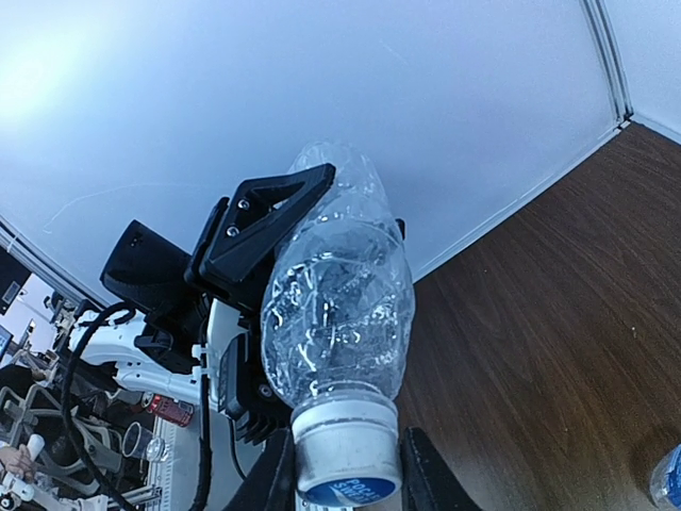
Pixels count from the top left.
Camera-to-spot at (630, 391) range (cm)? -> about 28.2 cm
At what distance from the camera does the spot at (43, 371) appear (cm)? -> about 228.7 cm
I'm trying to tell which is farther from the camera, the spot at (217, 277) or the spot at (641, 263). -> the spot at (641, 263)
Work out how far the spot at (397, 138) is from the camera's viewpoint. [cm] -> about 50.5 cm
